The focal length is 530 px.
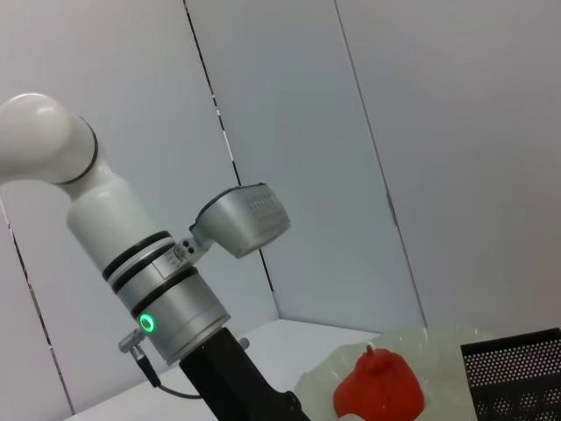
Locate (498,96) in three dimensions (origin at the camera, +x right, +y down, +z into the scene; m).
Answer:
(0.210, -0.115, 0.530)

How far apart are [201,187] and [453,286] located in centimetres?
52.1

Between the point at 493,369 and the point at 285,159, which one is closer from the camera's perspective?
the point at 493,369

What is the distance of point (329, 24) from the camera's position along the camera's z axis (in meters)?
0.698

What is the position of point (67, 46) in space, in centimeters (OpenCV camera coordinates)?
(-37.2, -28.0, 91.0)

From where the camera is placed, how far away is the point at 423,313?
0.707 meters

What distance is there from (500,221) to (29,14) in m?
0.805

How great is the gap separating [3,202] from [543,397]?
0.811m

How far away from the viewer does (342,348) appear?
2.043 ft

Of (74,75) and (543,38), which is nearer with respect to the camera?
(543,38)

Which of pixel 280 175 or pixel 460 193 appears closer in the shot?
pixel 460 193

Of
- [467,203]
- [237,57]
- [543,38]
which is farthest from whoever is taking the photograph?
[237,57]

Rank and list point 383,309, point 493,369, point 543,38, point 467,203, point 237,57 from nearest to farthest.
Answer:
1. point 493,369
2. point 543,38
3. point 467,203
4. point 383,309
5. point 237,57

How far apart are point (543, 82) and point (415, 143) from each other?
6.67 inches

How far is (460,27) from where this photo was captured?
21.36 inches

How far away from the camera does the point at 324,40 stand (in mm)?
715

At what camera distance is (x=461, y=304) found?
25.48 inches

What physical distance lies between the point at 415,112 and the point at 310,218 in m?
0.293

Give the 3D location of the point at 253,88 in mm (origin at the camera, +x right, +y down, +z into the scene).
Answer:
(-55, -208, 893)

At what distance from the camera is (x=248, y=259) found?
3.388 ft

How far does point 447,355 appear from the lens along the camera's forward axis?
0.587 metres

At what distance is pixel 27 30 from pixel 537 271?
0.845 m

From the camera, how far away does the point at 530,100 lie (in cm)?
50.4
